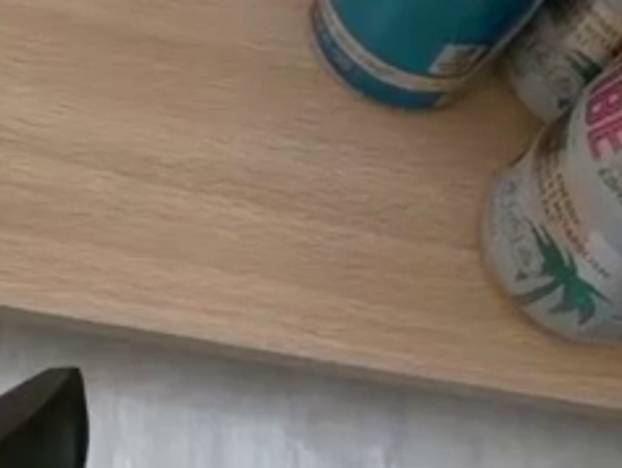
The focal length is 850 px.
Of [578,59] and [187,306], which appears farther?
[578,59]

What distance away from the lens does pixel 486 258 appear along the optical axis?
22.3 cm

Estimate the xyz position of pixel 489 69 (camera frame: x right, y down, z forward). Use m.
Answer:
(0.051, -0.047, 0.249)

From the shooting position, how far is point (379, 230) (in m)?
0.222

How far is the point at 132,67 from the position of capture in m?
0.221

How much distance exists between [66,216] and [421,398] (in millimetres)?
120

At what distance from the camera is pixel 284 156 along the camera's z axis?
22.3 centimetres

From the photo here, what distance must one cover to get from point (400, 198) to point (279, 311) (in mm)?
46

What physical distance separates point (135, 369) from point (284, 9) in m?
0.109

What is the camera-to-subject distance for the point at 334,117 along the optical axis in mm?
231

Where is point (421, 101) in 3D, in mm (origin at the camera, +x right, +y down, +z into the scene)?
(29, -35, 230)

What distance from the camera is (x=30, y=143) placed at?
207 mm

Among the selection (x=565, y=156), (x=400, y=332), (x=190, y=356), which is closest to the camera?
(x=565, y=156)

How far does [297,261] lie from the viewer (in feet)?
0.699

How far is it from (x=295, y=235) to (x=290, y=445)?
66mm

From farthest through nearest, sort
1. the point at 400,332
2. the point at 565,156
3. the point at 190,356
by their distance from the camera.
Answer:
the point at 190,356, the point at 400,332, the point at 565,156

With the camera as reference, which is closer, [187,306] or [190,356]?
[187,306]

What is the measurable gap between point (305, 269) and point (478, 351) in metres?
0.049

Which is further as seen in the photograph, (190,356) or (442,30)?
(190,356)

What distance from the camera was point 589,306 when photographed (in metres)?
0.200

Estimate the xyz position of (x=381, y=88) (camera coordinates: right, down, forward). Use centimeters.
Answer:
(1.8, -3.8, 22.7)

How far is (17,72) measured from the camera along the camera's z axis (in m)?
0.213

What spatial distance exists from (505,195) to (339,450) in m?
0.088
